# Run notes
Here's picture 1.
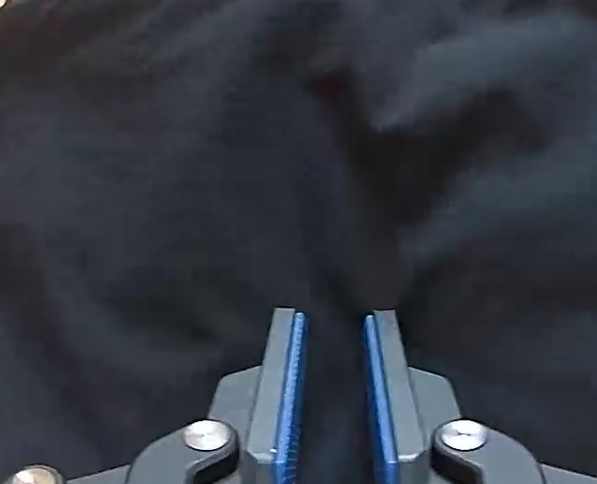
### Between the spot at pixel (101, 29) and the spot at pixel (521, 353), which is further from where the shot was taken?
spot at pixel (101, 29)

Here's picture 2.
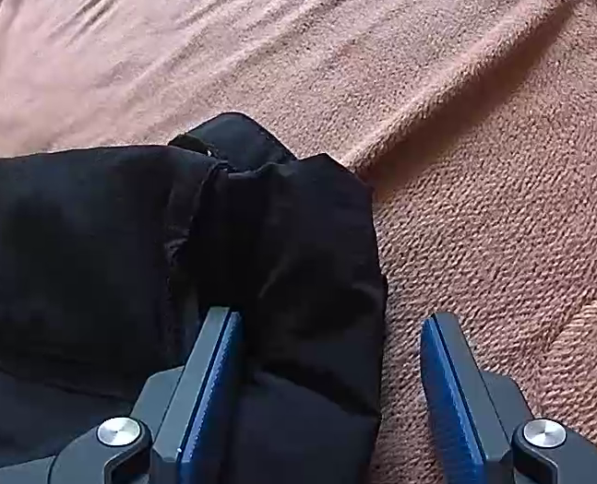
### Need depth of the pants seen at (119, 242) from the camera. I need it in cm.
14.1

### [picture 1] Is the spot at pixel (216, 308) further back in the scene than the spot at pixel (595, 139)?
yep

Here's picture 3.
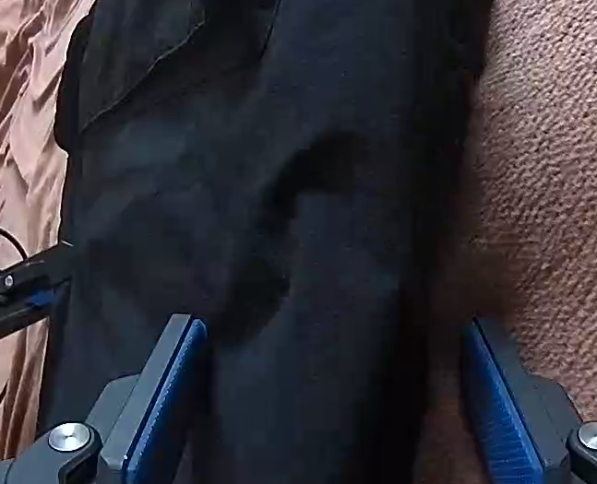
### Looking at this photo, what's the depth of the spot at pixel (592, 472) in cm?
7.5

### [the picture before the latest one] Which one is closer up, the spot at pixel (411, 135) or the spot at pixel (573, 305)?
spot at pixel (573, 305)

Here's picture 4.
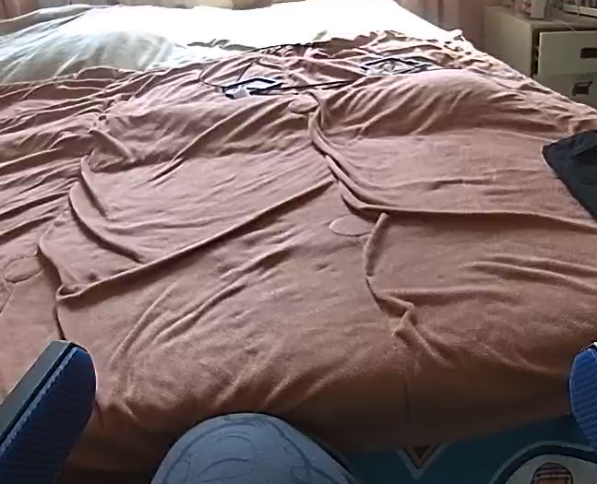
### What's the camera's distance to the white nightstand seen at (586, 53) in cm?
177.3

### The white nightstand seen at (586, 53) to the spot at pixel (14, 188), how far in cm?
182.1

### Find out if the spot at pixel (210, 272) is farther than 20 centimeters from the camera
yep

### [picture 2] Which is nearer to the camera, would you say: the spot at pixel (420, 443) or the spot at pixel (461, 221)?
spot at pixel (420, 443)

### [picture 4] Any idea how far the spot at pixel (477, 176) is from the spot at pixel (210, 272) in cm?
32.5

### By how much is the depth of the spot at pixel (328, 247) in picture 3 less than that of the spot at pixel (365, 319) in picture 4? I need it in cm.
34.4

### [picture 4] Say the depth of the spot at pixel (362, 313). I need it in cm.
46.5

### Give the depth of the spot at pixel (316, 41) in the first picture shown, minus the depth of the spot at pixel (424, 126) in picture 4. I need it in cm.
-66.0

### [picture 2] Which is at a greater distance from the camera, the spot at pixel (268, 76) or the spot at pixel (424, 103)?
spot at pixel (268, 76)

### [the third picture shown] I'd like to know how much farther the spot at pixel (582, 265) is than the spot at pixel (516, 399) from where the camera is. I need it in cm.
2.0

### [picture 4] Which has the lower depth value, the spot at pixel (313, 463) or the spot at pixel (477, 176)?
spot at pixel (313, 463)

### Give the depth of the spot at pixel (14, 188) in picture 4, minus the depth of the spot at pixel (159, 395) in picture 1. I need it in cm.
60.2

